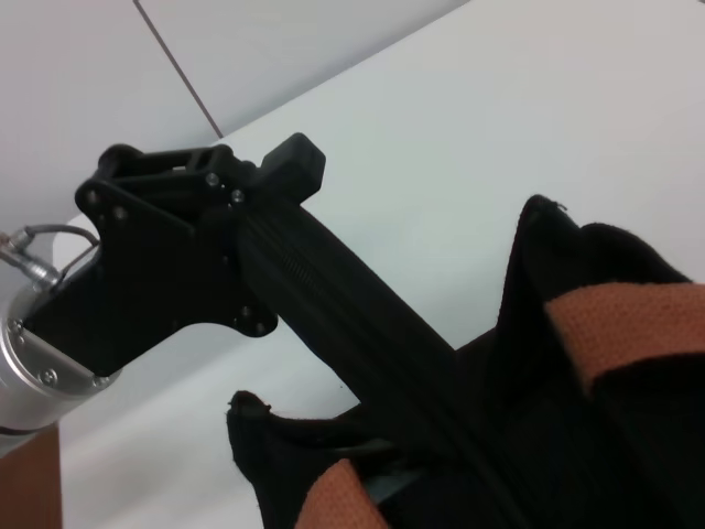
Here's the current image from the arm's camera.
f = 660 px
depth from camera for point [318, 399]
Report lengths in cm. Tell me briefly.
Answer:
The z-distance from the camera to point [318, 399] is 42.0 centimeters.
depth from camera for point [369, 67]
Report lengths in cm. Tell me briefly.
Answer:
The z-distance from the camera to point [369, 67] is 66.6 centimeters.
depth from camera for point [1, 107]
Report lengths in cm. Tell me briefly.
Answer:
The z-distance from the camera to point [1, 107] is 59.1 centimeters.
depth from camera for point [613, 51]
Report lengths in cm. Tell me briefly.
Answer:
The z-distance from the camera to point [613, 51] is 55.1 centimeters.
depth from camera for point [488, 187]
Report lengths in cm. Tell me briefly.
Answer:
The z-distance from the camera to point [488, 187] is 49.5 centimeters.
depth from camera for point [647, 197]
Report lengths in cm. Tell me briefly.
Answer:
The z-distance from the camera to point [647, 197] is 43.9 centimeters.
